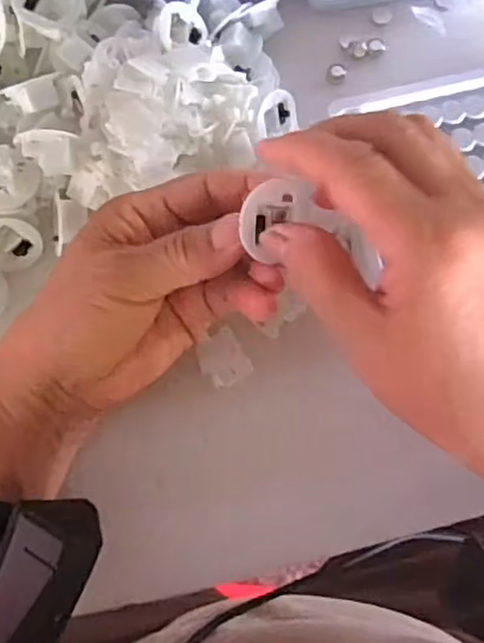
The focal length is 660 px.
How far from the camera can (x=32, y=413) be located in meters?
0.275

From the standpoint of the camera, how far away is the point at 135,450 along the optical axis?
316 mm

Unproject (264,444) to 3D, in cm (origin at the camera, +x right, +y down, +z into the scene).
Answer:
(1.1, 5.9, 32.2)

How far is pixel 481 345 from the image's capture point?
0.654 feet

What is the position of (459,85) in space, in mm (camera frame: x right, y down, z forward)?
(108, -118, 317)

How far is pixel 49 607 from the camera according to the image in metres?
0.258

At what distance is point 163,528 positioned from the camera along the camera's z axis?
12.52 inches

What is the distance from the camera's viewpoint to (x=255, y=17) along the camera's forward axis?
13.61 inches

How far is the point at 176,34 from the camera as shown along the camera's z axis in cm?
33.4

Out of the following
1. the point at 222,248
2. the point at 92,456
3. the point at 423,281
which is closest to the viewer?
the point at 423,281

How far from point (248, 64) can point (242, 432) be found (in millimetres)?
192

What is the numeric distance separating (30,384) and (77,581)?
0.078 metres

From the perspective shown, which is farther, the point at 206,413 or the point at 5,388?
the point at 206,413

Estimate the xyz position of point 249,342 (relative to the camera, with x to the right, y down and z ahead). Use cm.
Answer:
(0.4, 1.0, 32.7)

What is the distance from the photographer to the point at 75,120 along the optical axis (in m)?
0.329

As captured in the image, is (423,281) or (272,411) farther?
(272,411)

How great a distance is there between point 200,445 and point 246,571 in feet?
0.209

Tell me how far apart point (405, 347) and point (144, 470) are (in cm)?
15.9

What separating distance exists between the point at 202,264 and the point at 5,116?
158 millimetres

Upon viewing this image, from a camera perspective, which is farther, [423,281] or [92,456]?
[92,456]

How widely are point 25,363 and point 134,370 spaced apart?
0.045 m

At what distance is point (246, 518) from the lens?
0.321m

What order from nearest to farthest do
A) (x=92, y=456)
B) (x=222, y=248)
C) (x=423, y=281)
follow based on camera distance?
(x=423, y=281), (x=222, y=248), (x=92, y=456)
